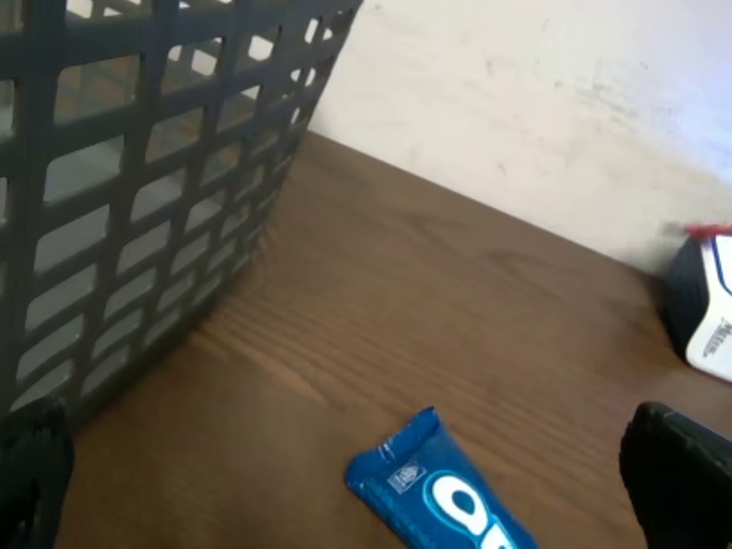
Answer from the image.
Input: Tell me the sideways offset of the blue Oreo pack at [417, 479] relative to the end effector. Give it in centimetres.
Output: 3.5 cm right.
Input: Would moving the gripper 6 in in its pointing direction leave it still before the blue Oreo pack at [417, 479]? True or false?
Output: False.
